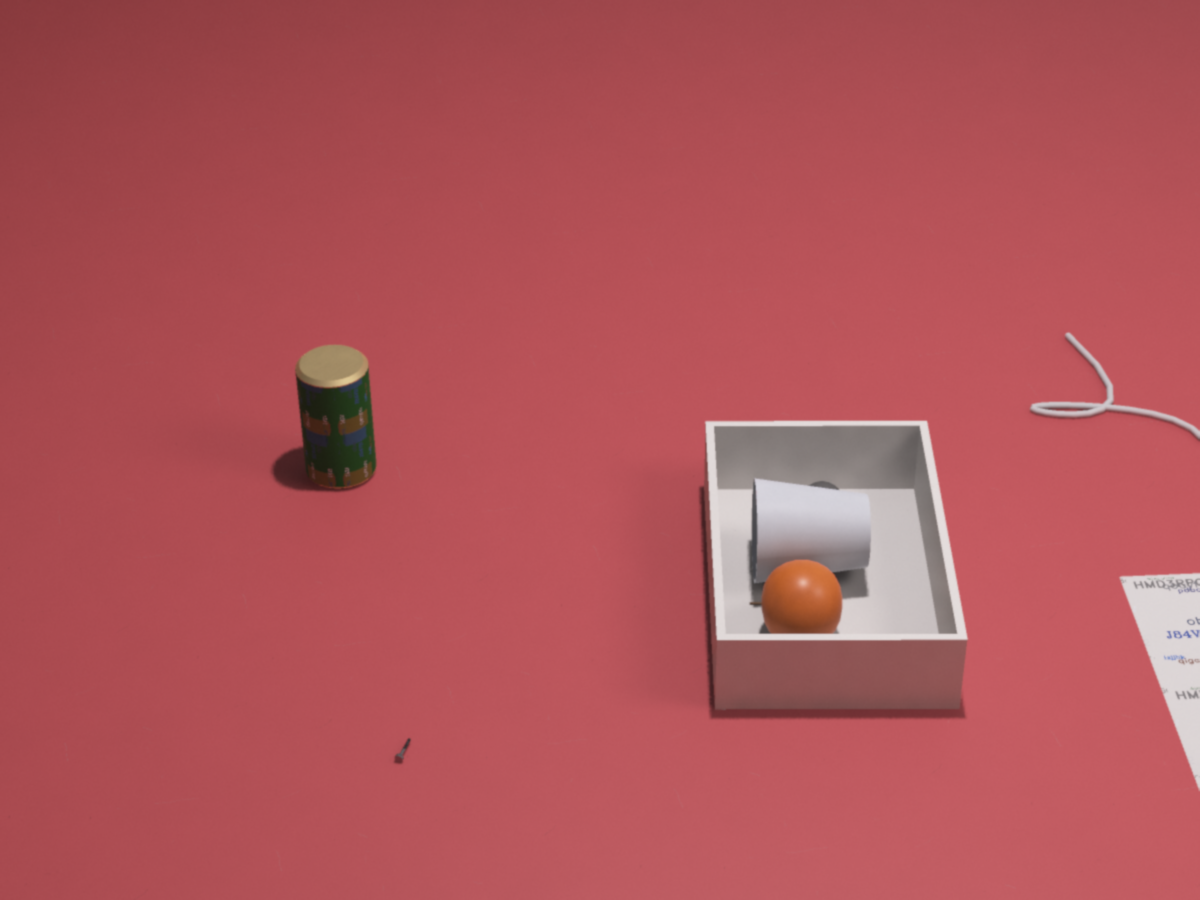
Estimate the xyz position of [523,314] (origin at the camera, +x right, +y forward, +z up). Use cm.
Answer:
(-7.9, 234.9, 14.0)

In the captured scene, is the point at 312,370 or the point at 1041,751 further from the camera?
the point at 312,370

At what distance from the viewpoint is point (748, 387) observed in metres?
2.239

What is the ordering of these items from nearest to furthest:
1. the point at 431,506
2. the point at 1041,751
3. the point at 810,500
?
the point at 1041,751, the point at 810,500, the point at 431,506

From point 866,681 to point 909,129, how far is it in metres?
0.998

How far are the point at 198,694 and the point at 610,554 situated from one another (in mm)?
386

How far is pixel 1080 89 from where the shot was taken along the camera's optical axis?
8.983 feet

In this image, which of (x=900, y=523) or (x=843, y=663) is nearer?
(x=843, y=663)

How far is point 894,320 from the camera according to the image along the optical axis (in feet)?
7.656

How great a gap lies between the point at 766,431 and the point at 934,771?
390 millimetres

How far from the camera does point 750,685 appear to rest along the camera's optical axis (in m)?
1.852

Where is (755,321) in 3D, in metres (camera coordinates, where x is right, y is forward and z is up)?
(0.159, 2.334, 0.132)

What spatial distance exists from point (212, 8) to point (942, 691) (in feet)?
5.043

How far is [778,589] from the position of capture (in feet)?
6.194

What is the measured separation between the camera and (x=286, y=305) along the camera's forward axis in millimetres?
2366

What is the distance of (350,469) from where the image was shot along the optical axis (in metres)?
2.096

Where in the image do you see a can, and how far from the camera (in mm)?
(336, 416), 2058 mm

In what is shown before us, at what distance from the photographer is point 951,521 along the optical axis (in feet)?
6.776
